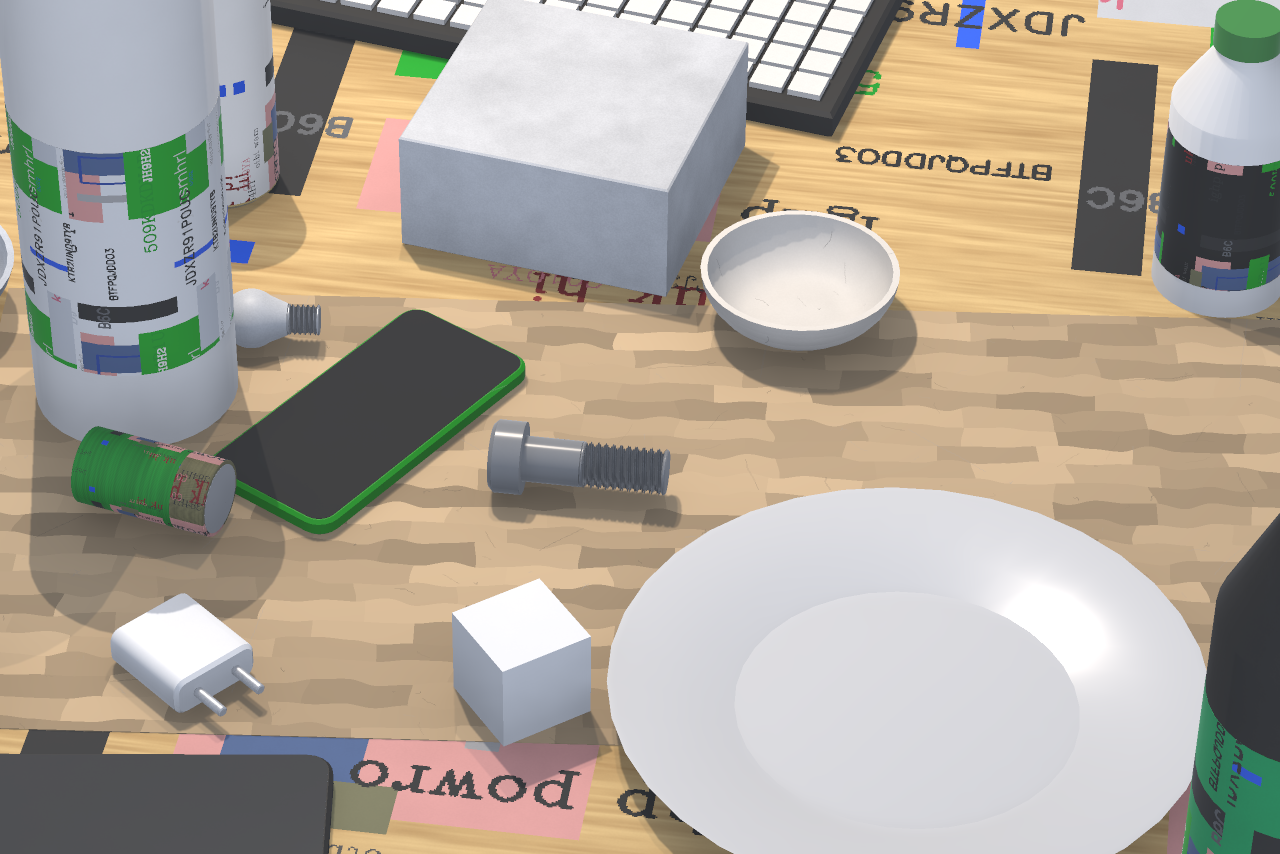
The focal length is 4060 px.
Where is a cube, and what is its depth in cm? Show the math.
Pixel: (521, 662)
Endpoints: (496, 596), (548, 727)
Size in pixels = √((548 − 496)² + (727 − 596)²) = 141 px
True size ≈ 5.6 cm
Depth = focal length × true size / size in pixels = 4060 × 5.6 / 141 = 161.2 cm
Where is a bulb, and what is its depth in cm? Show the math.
Pixel: (270, 318)
Endpoints: (234, 318), (320, 318)
Size in pixels = 320 − 234 = 86 px
True size ≈ 3.8 cm
Depth = focal length × true size / size in pixels = 4060 × 3.8 / 86 = 179.4 cm
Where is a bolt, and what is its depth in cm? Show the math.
Pixel: (569, 462)
Endpoints: (488, 454), (668, 472)
Size in pixels = √((668 − 488)² + (472 − 454)²) = 181 px
True size ≈ 7.5 cm
Depth = focal length × true size / size in pixels = 4060 × 7.5 / 181 = 168.2 cm
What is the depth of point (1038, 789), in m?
1.580
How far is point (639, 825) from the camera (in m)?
1.569
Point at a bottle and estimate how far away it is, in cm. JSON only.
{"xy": [1224, 172], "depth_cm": 177.2}
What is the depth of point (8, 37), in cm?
162.9
